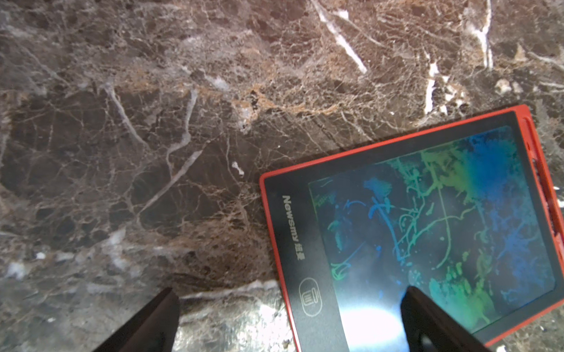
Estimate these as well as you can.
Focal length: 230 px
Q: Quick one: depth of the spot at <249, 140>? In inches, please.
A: 5.6 inches from the camera.
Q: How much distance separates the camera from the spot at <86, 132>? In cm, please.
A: Somewhere near 12.7 centimeters.
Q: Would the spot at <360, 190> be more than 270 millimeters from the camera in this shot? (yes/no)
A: No.
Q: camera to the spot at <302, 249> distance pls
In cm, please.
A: Close to 13.9 centimeters.
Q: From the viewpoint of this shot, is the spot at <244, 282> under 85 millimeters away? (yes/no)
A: No.
